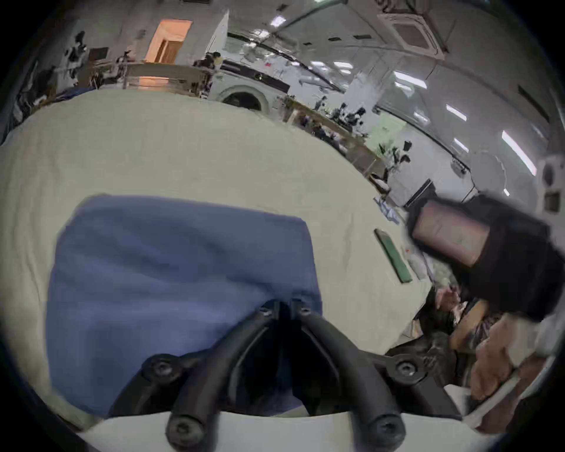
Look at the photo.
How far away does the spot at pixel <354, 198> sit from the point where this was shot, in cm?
51.0 centimeters.
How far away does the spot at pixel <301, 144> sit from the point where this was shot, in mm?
654 millimeters.
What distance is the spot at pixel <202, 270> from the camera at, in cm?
12.3 centimeters.
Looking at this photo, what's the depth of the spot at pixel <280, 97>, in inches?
43.7 inches.
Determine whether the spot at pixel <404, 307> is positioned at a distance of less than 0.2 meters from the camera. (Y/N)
N.
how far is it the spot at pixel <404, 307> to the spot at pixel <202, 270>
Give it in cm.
37.1 centimeters.
